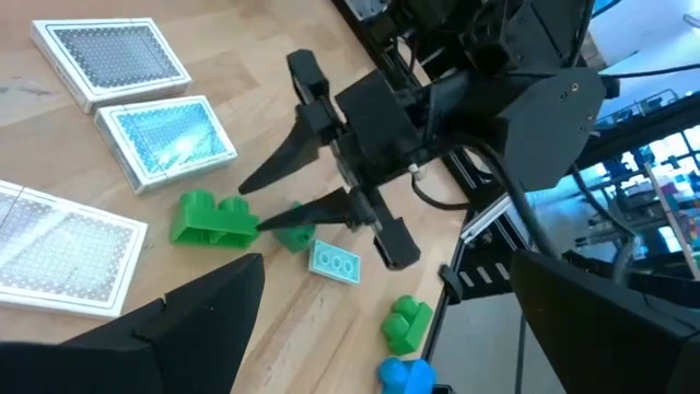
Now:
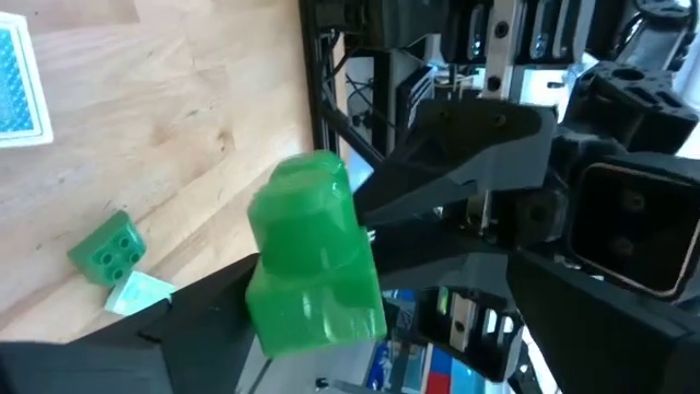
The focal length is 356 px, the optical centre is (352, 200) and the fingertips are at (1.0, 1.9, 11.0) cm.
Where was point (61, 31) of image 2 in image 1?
[224, 102]
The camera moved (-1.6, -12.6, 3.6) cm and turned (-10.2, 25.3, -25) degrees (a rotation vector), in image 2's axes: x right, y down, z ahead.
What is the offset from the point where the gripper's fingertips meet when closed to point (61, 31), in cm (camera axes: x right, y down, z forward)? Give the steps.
Same point in image 1: (224, 102)
Lens distortion: small
With the camera's turn undone = (224, 102) rotated by (10.2, -25.3, 25) degrees = (79, -120)
Parallax in y = -120 - 31 = -151 px
Pixels from centre = -120 - 200 = -320 px
Depth = (focal length · move down - pixels from centre · move ahead) / parallax = (356 · (-12.6) - (-320) · 3.6) / (-151) = (-4485.6 - (-1152)) / (-151) = -3333.6 / (-151) = 22.1 cm
Right of the camera ≈ -18.3 cm
Down from the camera ≈ -10.7 cm
From the fingertips = (right, down, depth) - fingertips = (-18.3, -10.7, 22.1) - (1.0, 1.9, 11.0) = (-19.3, -12.6, 11.1) cm
Between the fingers? no
